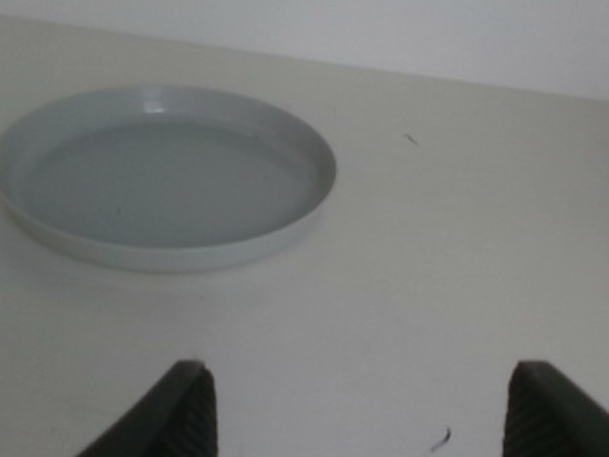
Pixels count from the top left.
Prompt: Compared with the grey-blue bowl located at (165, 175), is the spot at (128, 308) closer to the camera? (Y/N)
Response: Y

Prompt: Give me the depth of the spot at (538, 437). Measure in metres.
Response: ~0.102 metres

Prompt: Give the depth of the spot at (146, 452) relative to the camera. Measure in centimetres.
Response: ~8.6 centimetres

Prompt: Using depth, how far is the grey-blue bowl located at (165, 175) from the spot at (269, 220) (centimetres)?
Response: ~7.1 centimetres

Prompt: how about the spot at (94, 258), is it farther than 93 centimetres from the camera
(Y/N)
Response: N

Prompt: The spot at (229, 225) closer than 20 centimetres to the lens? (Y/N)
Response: N

